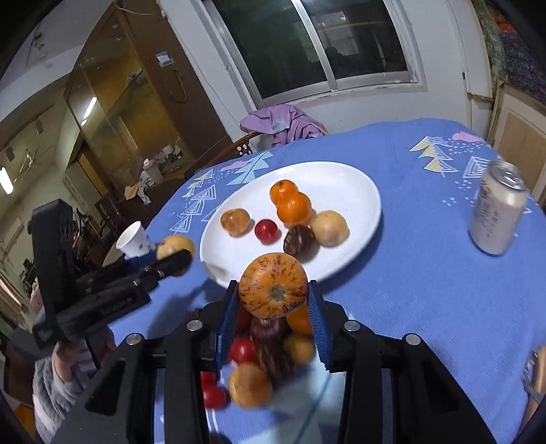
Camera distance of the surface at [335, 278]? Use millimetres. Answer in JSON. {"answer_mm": 218}
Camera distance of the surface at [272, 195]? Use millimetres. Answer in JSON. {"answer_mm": 316}
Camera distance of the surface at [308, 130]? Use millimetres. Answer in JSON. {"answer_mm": 815}
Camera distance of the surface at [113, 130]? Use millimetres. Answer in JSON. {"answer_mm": 1128}
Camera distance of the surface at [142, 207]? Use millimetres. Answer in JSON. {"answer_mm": 1392}
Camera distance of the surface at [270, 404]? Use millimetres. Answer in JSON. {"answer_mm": 144}
